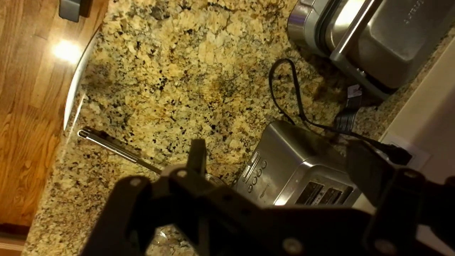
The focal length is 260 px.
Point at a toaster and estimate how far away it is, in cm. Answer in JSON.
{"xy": [294, 174], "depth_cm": 50.8}
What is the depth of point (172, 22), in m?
0.518
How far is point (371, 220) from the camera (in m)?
0.079
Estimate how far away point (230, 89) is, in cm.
60.5
